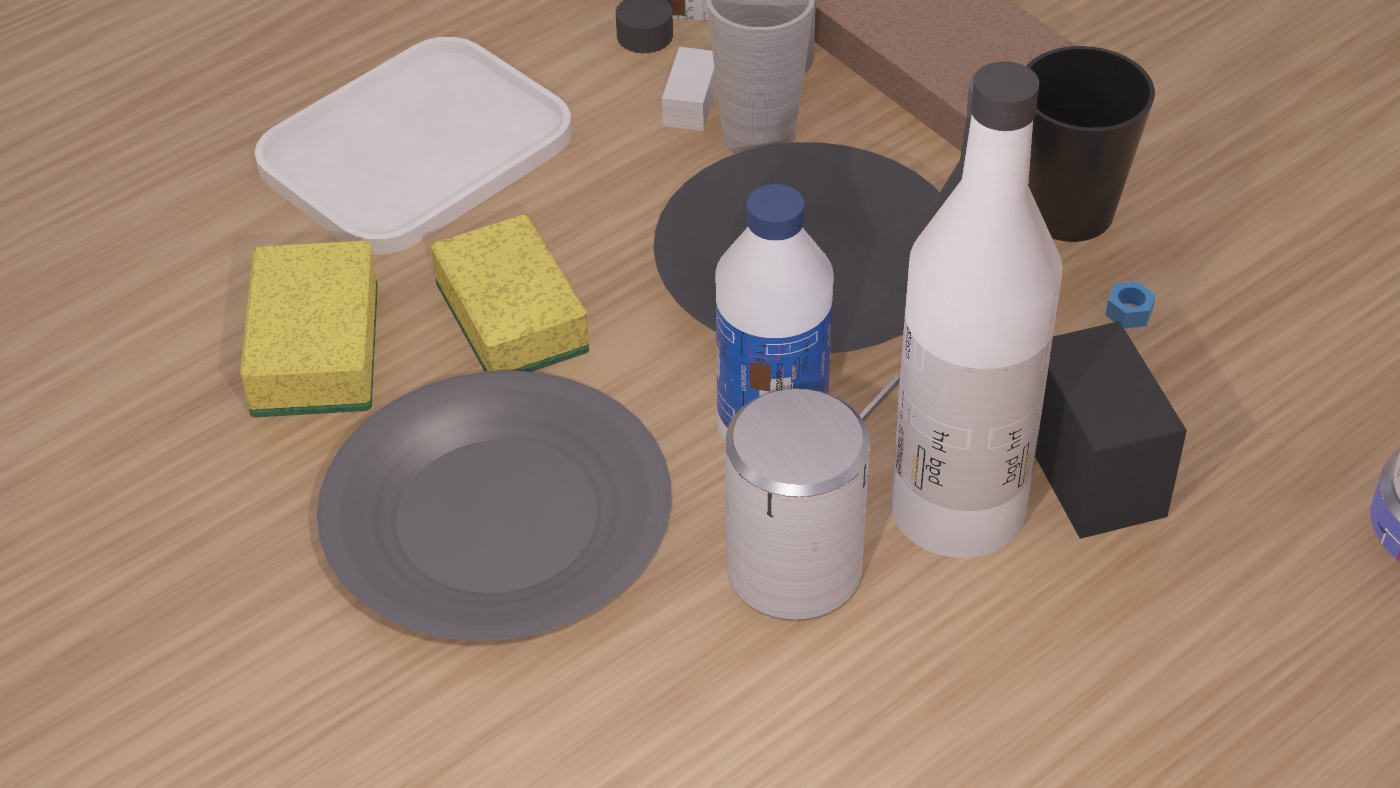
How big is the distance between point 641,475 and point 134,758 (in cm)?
31.2

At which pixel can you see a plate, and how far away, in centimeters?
[494, 505], 121.4 centimeters

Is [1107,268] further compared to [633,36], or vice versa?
[633,36]

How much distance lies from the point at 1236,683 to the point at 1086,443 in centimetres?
14.7

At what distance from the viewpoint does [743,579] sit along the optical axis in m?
1.15

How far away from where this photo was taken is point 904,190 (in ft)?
4.50

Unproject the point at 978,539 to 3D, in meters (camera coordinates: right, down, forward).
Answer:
(0.152, 0.079, 1.178)

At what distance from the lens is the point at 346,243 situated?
131.4 centimetres

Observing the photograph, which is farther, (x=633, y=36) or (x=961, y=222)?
(x=633, y=36)

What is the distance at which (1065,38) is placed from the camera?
4.763 feet

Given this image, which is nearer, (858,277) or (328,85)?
(858,277)

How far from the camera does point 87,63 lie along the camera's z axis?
149.8cm

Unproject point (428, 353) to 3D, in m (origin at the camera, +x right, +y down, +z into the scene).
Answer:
(-0.163, -0.024, 1.302)

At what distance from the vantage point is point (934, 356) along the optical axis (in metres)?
1.09

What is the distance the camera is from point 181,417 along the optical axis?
1.27 m

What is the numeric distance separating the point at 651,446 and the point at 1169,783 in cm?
34.0

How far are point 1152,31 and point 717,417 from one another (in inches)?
18.82

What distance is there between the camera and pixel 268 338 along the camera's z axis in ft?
4.13
